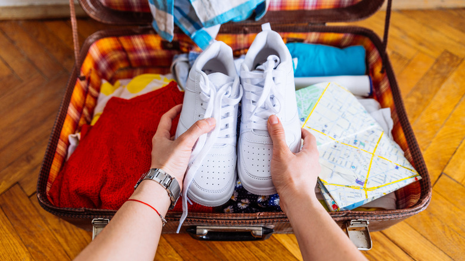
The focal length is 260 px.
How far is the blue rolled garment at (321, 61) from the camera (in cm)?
88.3
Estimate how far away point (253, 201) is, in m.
0.658
